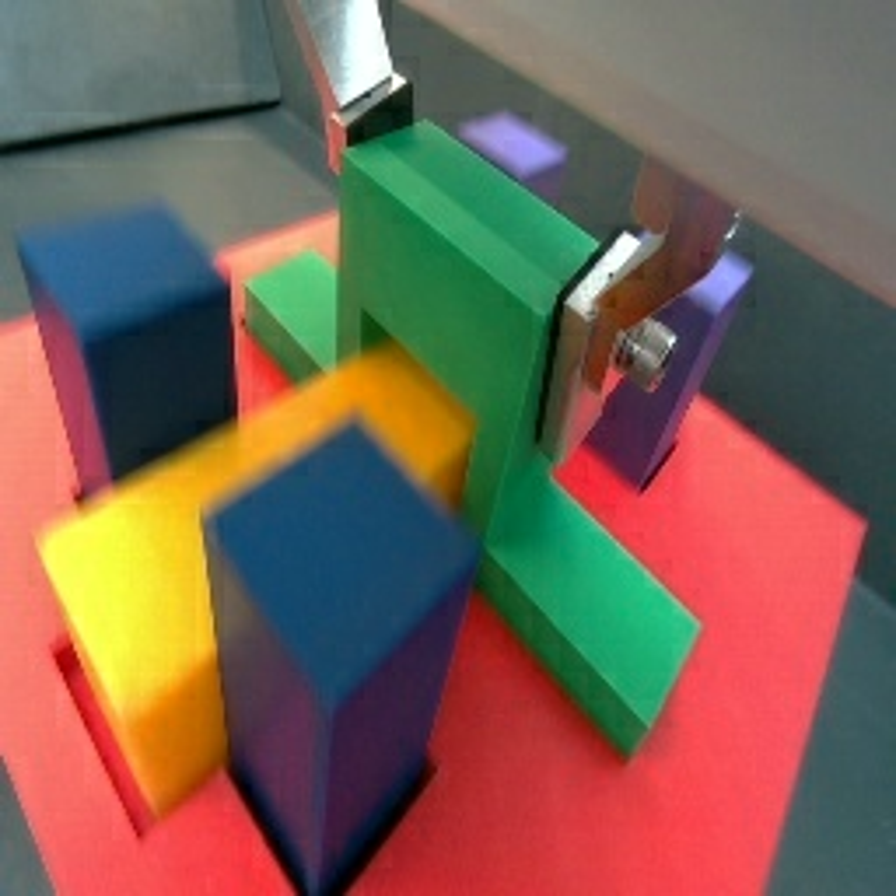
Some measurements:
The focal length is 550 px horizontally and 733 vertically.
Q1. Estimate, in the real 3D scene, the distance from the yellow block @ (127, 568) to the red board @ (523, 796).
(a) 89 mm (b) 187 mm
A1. a

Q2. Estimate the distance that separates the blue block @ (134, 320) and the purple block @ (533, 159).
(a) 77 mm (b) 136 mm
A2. b

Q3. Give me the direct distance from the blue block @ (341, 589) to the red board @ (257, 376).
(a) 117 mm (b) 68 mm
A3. a

